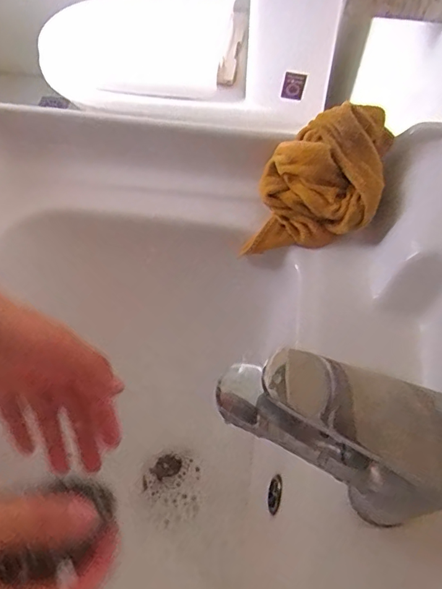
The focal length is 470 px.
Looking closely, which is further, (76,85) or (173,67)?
(76,85)

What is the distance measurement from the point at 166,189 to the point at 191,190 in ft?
0.082

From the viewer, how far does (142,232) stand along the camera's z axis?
1.507 feet

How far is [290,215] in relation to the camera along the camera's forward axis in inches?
16.39

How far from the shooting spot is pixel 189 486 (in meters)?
0.414

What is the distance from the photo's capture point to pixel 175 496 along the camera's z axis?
1.347ft

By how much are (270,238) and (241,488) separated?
0.221 metres

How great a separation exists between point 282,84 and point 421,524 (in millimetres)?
897

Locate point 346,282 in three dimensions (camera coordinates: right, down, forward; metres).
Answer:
(0.108, -0.010, 0.405)

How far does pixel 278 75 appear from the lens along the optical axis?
3.235ft

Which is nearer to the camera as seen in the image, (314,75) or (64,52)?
(314,75)

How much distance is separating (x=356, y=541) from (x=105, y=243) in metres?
0.333

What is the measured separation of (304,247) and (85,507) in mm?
273

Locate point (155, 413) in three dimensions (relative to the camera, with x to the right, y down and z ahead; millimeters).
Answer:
(-64, 115, 454)

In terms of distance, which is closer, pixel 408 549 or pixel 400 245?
pixel 408 549

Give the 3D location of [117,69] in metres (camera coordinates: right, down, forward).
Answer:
(-0.319, -0.691, 1.440)

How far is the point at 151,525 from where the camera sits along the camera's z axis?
0.402 meters

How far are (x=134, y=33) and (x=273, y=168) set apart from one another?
1252 millimetres

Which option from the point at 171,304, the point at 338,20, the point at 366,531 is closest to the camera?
the point at 366,531

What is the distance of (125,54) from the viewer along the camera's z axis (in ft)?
4.713

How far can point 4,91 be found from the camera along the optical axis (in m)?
1.635

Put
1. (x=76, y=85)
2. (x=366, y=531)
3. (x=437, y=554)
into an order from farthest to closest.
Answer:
1. (x=76, y=85)
2. (x=366, y=531)
3. (x=437, y=554)

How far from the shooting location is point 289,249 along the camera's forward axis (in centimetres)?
42.3
